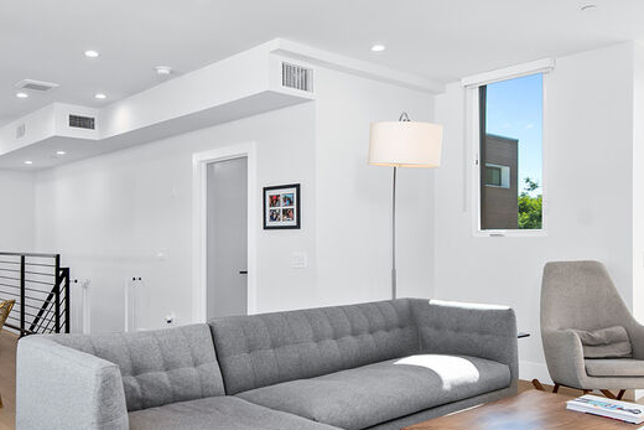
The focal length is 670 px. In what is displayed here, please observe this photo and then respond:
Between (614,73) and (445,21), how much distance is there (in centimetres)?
144

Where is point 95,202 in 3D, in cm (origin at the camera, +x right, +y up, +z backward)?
(-278, 14, -808)

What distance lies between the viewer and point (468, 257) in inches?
232

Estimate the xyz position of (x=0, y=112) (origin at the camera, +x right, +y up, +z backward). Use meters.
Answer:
(-3.54, 1.12, -7.25)

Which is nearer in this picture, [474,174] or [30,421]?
[30,421]

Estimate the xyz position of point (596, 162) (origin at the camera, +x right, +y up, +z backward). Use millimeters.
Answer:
(2049, 376, -5119)

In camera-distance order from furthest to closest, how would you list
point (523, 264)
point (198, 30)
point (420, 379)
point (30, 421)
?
1. point (523, 264)
2. point (198, 30)
3. point (420, 379)
4. point (30, 421)

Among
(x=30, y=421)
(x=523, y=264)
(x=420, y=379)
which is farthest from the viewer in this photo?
(x=523, y=264)

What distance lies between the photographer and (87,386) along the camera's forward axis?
2222 mm

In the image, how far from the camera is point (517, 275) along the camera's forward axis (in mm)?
5546

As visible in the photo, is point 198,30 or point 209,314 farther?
point 209,314

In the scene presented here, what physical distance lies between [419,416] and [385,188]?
8.66ft

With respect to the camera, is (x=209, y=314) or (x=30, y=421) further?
(x=209, y=314)

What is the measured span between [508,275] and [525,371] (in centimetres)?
80

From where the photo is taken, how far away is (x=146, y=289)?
6.97 metres

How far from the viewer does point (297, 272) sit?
5317 millimetres

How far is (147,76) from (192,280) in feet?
6.30

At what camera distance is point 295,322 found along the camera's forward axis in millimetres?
3751

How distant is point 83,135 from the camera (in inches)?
275

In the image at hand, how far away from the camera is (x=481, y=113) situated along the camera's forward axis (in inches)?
236

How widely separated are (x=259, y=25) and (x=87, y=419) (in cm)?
310

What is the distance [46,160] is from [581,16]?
663 cm

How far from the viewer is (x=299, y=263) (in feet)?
17.4
